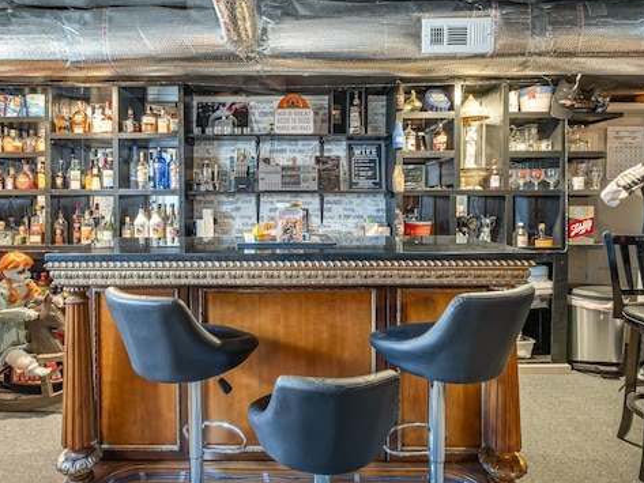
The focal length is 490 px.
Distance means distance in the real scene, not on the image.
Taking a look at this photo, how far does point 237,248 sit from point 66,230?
2.63m

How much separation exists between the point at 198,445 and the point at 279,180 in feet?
8.95

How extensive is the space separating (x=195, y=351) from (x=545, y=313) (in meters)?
3.75

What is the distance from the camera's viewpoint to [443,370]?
165cm

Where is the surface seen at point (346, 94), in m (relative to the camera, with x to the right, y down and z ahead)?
(0.21, -1.31, 4.36)

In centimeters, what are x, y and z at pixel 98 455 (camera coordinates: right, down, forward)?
(-100, 96, 214)

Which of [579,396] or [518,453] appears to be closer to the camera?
[518,453]

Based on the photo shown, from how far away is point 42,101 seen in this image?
13.1 feet

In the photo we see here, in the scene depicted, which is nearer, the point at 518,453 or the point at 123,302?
the point at 123,302

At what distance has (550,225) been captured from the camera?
455 cm

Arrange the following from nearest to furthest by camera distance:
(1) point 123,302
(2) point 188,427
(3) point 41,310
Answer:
1. (1) point 123,302
2. (2) point 188,427
3. (3) point 41,310

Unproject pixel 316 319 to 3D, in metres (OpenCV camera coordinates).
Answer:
(-0.03, 0.34, 2.20)

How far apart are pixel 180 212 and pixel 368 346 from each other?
2491mm

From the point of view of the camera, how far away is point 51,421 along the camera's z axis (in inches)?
121

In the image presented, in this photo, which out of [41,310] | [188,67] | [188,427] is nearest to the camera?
[188,427]

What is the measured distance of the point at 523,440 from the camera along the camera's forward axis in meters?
3.03

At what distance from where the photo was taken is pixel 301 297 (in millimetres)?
2182

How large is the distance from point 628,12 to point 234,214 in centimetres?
320

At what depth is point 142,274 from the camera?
2039 mm

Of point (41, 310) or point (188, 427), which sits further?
point (41, 310)

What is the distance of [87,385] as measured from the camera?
2.10m

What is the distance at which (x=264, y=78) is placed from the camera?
3.92 meters

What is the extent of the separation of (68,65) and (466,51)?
229 centimetres
